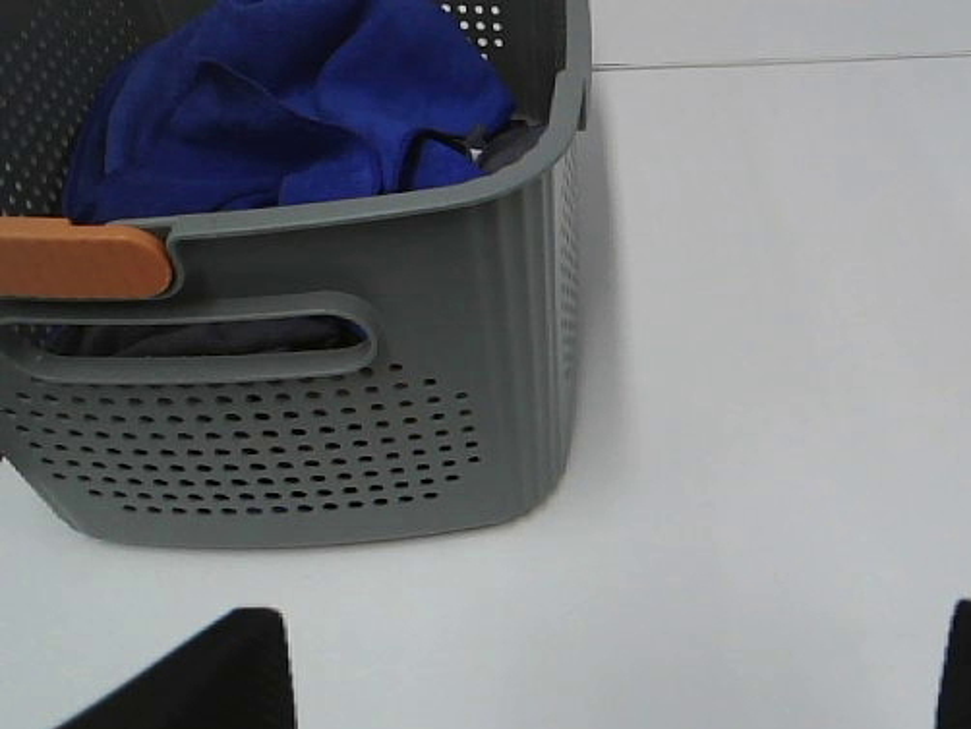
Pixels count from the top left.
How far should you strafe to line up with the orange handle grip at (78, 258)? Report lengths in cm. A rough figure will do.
15 cm to the left, approximately.

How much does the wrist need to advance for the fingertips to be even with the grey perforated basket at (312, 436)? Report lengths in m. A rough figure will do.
Approx. 0.23 m.

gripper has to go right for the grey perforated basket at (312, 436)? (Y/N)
N

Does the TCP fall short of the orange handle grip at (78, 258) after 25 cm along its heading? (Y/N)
N

